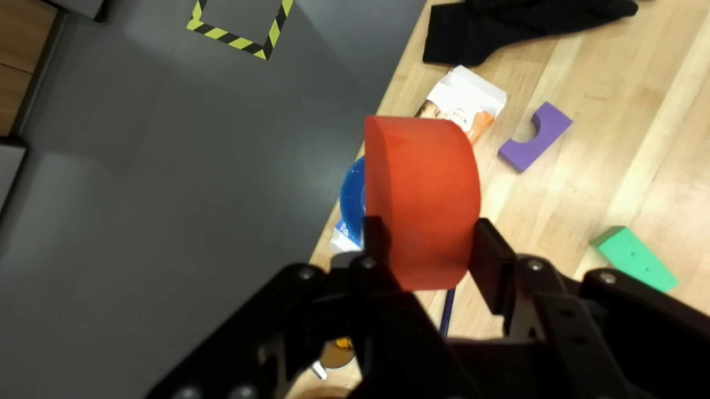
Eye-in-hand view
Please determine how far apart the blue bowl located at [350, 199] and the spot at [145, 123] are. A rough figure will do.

around 75in

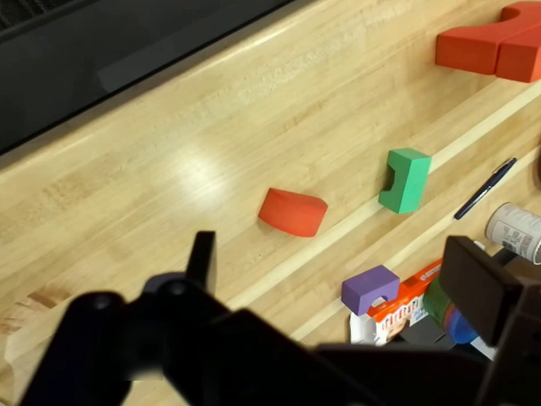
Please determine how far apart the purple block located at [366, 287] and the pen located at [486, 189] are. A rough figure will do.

around 11in

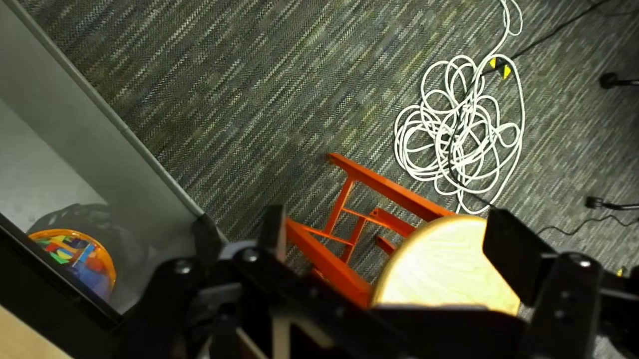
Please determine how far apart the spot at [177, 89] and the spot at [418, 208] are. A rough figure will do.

around 29in

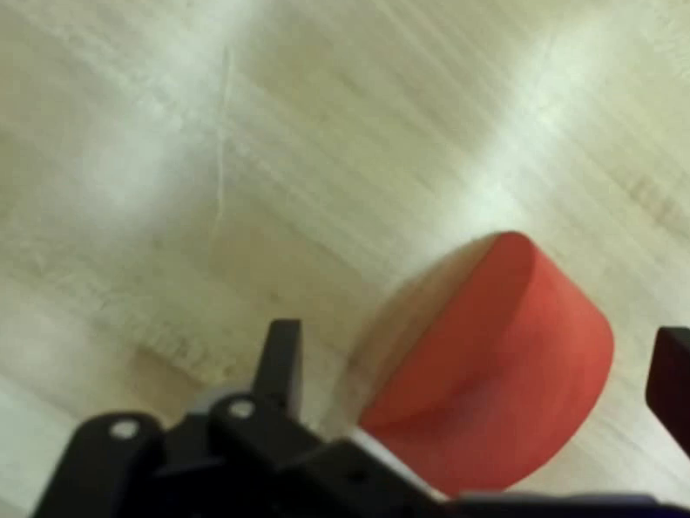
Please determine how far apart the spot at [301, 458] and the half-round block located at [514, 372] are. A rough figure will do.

around 4in

